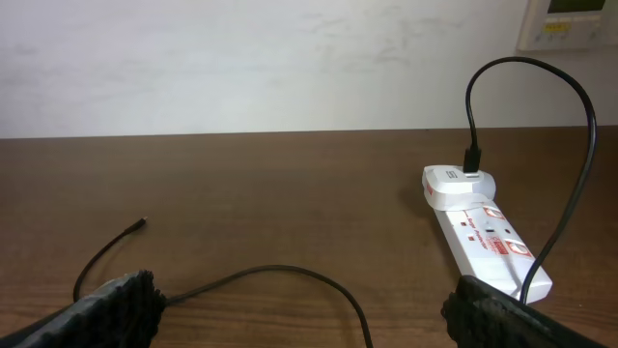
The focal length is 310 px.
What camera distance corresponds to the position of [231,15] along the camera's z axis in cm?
51.5

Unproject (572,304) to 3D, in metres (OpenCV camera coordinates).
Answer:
(0.229, 0.114, 0.267)

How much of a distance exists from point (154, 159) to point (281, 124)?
9.35 inches

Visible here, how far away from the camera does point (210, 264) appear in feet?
1.082

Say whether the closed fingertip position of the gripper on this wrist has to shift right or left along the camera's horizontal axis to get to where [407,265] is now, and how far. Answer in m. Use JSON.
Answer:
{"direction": "right", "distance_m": 0.103}

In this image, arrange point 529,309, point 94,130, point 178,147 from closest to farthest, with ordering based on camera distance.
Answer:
point 529,309, point 178,147, point 94,130

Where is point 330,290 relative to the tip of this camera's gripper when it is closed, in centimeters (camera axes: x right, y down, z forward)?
(2.3, 7.6, 20.0)

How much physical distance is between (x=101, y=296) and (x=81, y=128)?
2.309 ft

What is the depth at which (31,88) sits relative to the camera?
0.594 m

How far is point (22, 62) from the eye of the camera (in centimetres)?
56.8

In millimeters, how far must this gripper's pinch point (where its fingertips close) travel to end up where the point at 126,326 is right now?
49

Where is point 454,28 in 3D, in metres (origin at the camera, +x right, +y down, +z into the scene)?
(0.244, -0.238, 0.513)

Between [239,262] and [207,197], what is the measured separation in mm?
139

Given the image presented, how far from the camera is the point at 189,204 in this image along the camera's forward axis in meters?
0.424

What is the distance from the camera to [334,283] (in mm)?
299

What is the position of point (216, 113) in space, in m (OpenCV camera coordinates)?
(-0.173, -0.115, 0.606)

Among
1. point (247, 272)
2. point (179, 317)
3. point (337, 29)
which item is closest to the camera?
point (179, 317)

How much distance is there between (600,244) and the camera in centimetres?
32.5

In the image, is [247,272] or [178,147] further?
[178,147]

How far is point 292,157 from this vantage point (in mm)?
531

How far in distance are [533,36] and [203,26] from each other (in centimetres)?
54.1

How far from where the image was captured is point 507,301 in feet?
0.235

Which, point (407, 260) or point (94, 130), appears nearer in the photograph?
point (407, 260)

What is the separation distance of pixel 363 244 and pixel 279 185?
0.163m

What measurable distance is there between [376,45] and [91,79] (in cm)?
52.4

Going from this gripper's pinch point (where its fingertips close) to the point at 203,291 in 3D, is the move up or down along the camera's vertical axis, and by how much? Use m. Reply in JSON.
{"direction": "down", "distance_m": 0.079}

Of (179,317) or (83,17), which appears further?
(83,17)
